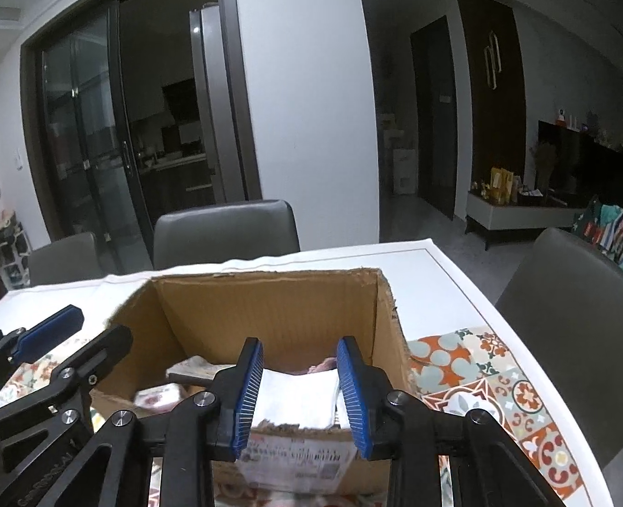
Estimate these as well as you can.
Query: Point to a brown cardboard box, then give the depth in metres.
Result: column 267, row 312, 0.3 m
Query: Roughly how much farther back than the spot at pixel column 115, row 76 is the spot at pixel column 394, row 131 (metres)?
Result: 2.2 m
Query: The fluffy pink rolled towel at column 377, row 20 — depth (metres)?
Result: This image doesn't seem to have a fluffy pink rolled towel in it.
